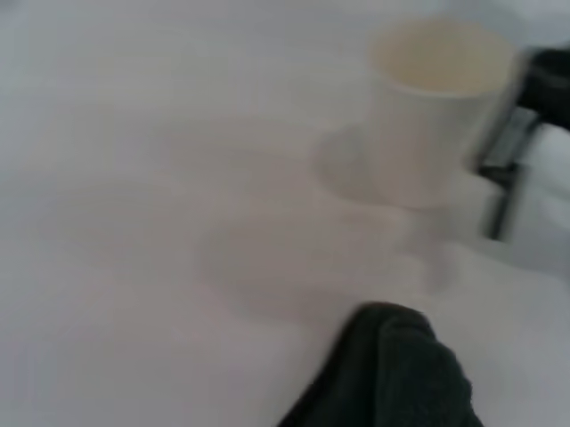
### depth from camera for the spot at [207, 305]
Roughly 9.9 inches from the viewpoint.

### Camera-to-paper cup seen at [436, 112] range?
Around 9.1 inches.

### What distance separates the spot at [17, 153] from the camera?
That's 12.3 inches.

